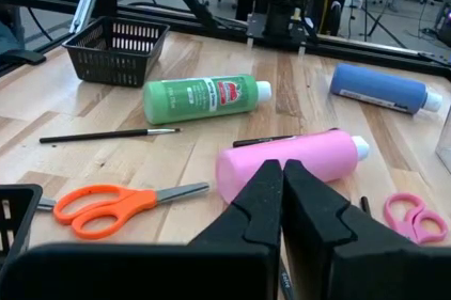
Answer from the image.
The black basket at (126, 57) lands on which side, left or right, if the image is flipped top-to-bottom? left
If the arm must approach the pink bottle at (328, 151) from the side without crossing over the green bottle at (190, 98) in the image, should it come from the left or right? right
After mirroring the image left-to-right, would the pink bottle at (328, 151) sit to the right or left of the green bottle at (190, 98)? left
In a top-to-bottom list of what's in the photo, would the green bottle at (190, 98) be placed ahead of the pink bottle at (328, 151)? yes
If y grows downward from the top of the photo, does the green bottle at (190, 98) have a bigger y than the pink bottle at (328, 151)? no
